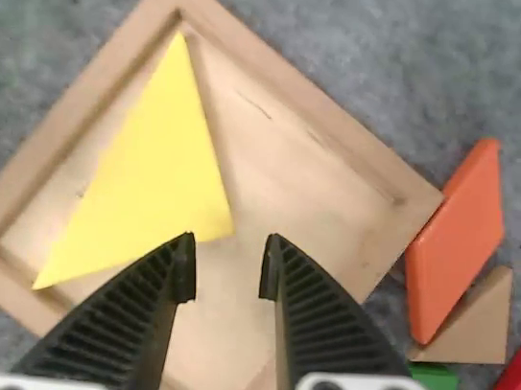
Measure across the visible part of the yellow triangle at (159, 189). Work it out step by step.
Actual size ≈ 5.2 cm
Opposite edges: (100, 157), (232, 228)
Size in the image = √((232 - 100)² + (228 - 157)²) = 150 px
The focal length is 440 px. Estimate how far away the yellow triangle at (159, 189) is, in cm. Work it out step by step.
Distance = focal length × actual size / size in the image = 440 × 5.2 / 150 = 15.3 cm
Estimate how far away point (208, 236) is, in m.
0.15
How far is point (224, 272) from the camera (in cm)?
15.6
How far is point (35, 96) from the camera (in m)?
0.15
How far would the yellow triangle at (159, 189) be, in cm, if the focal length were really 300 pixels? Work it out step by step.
Distance = focal length × actual size / size in the image = 300 × 5.2 / 150 = 10.4 cm
